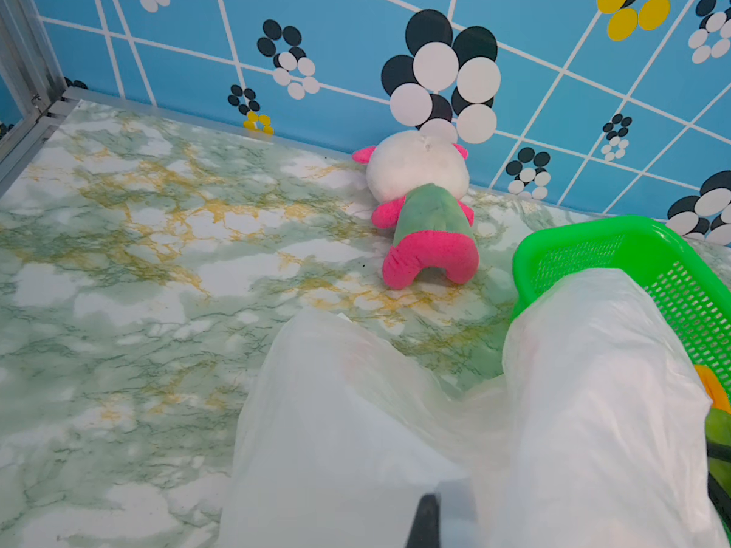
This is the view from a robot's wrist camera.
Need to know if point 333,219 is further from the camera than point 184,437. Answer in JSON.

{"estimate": true}

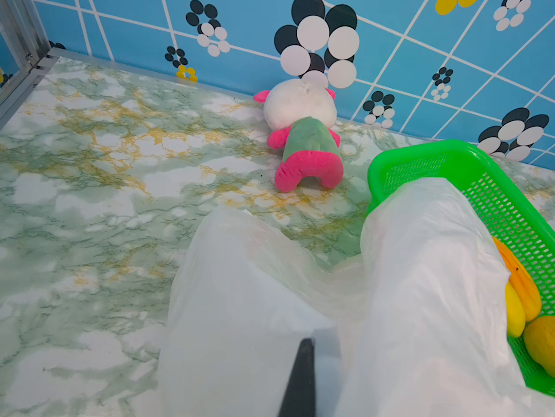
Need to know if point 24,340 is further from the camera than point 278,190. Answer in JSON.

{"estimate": false}

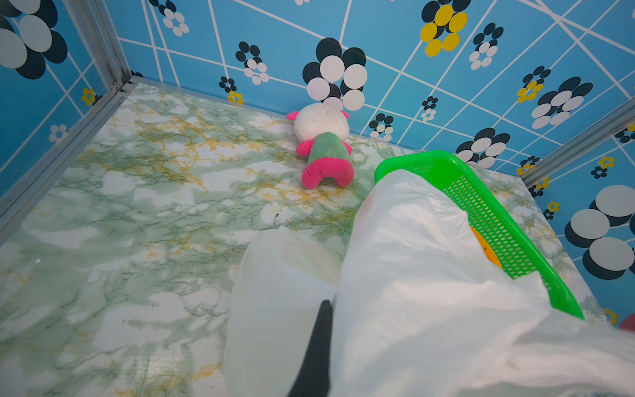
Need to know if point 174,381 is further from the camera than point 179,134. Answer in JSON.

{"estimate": false}

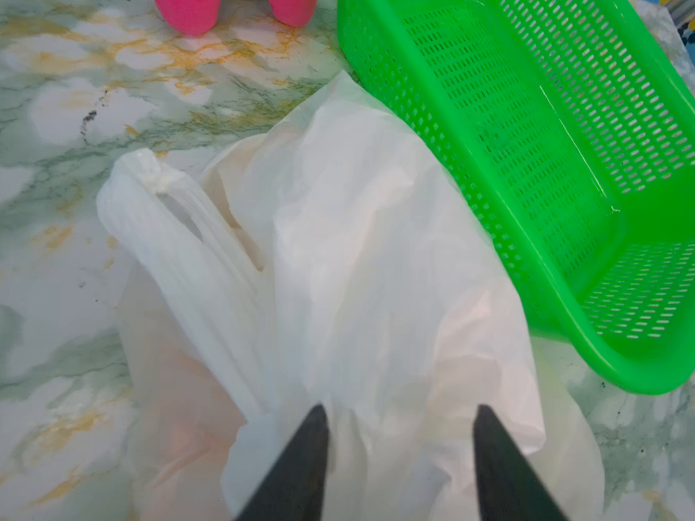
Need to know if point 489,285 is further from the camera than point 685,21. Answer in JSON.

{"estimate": false}

